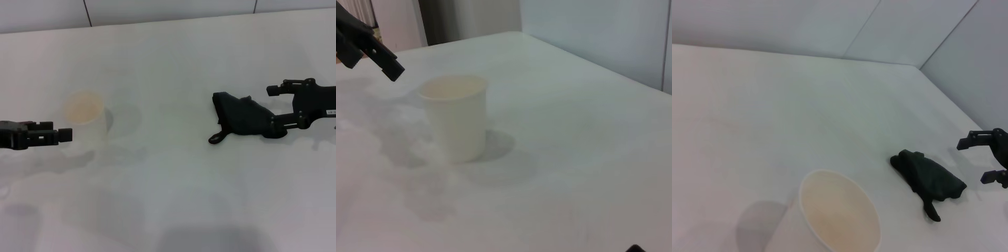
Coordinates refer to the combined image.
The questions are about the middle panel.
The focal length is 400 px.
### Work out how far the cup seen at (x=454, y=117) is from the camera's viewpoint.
About 41.0 cm.

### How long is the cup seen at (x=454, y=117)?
About 9.7 cm.

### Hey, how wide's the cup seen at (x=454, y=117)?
About 6.1 cm.

